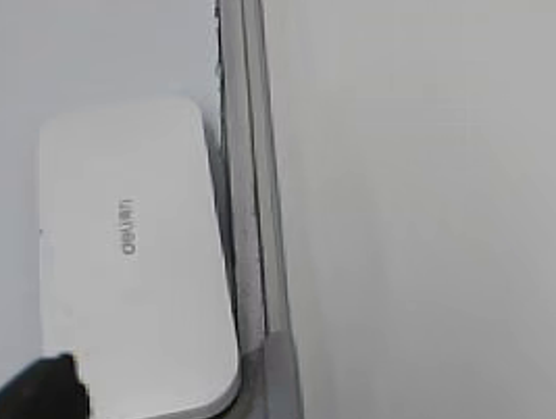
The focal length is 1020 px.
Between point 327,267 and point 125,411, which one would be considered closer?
point 125,411

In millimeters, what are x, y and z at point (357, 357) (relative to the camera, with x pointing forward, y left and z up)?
(324, -25, -47)

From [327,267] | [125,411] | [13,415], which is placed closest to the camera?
[13,415]

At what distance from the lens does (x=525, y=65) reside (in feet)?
1.300

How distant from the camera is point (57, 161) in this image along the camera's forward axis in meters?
0.354

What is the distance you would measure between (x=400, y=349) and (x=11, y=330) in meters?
0.125

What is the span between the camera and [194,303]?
0.311 metres

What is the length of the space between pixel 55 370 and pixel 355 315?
0.226 m

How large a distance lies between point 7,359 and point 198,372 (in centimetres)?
7.2

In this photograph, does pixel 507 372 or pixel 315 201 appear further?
pixel 315 201

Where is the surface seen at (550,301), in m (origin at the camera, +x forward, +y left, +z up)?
(0.329, -0.089, -0.030)

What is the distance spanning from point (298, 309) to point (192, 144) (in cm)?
6.8

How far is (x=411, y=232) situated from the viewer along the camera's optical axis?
1.155ft

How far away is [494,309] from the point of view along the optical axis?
1.079ft

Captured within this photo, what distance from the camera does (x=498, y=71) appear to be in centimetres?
39.6

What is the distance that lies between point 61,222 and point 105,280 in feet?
0.097

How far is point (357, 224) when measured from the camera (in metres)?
0.356

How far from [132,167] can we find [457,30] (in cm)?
15.0

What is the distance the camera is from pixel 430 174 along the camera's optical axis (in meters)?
0.368

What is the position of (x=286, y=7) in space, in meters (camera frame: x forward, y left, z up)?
(0.430, -0.004, 0.085)

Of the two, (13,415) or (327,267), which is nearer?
(13,415)

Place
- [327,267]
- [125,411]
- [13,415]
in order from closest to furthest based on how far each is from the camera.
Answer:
[13,415] → [125,411] → [327,267]

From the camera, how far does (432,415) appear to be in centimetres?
30.9
